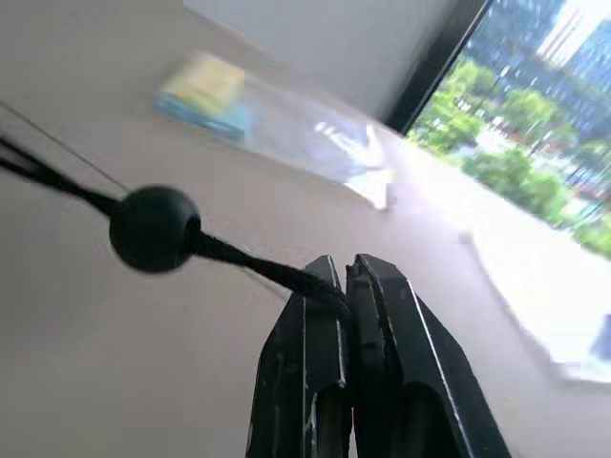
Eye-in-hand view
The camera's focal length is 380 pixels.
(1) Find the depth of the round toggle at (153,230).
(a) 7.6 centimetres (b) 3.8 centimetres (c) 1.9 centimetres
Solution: a
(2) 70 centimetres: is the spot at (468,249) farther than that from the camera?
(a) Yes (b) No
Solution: b
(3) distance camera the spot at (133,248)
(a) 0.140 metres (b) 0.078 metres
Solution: b
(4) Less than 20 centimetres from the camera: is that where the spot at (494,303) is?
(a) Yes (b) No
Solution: b
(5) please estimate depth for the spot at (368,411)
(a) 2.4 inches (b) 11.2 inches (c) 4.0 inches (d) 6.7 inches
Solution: a
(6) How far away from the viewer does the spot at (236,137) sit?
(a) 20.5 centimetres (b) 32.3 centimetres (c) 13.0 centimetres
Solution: b
